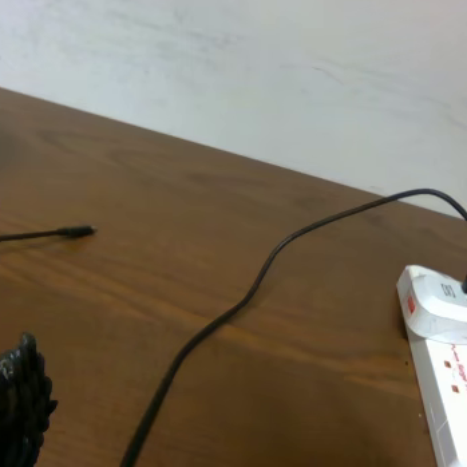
For alignment with the socket at column 452, row 374, what lateral step should the arm take? A rough figure will do. Write numbers in words.
Fourteen centimetres to the right.

What's the remaining forward stroke to the socket at column 452, row 374? A rough figure will do. Write numbers in words.
Seventeen centimetres.

